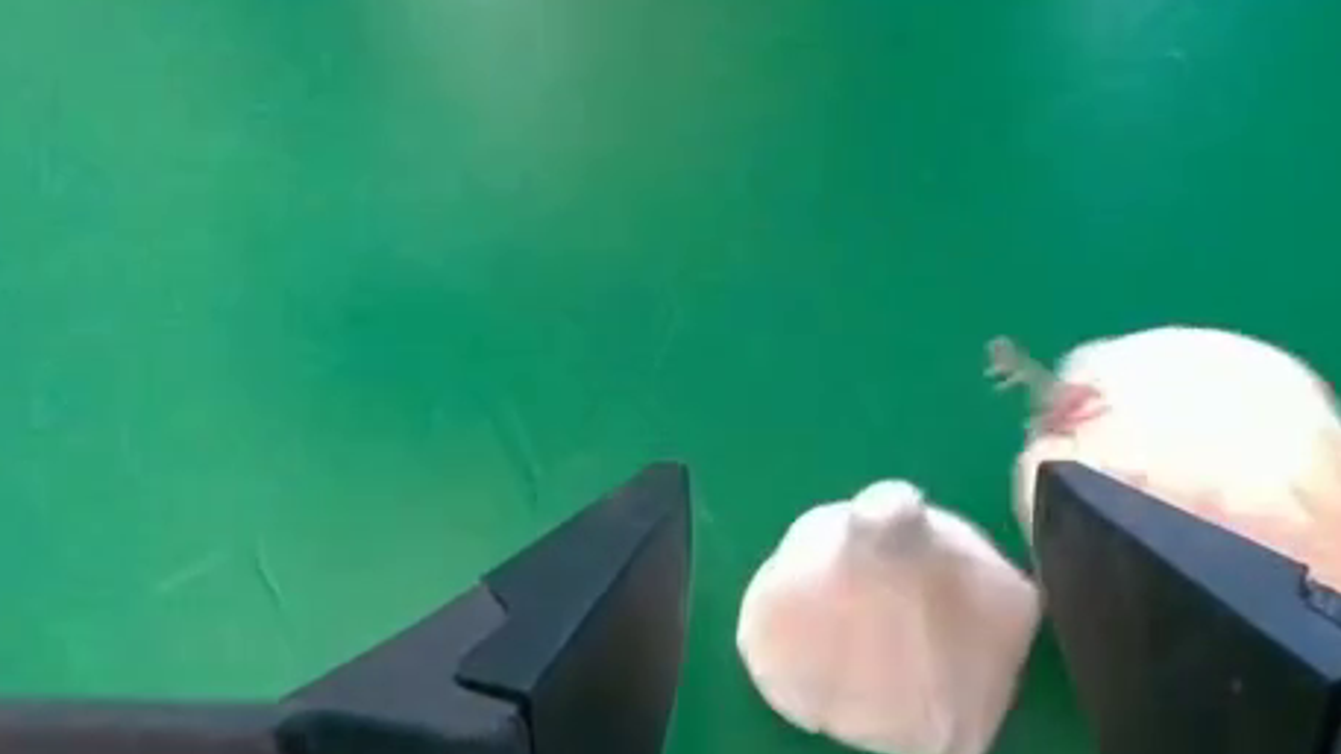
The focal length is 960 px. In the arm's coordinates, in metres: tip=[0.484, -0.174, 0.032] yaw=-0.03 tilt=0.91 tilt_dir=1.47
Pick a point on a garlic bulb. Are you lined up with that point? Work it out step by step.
Garlic bulb: at (881, 655)
Spot straight below the gripper: (867, 524)
Error right in the image: about 0.002 m
Error up in the image: about -0.012 m
Image right, in the arm's axes = (cos(yaw), sin(yaw)) = (cos(-0.03), sin(-0.03)) = (1.000, -0.030)
Image up, in the arm's axes = (-sin(yaw), cos(yaw)) = (0.030, 1.000)
Move = error right * image right + error up * image up = 0.002 * (1.000, -0.030) + (-0.012) * (0.030, 1.000) = (0.002, -0.012) m
Goal = tip + move = (0.484, -0.174) + (0.002, -0.012) = (0.486, -0.186) m
Distance to move = sqrt(0.002^2 + (-0.012)^2) = 0.012 m
Lined up (within 0.02 m)? 0.012 < 0.02, so yes
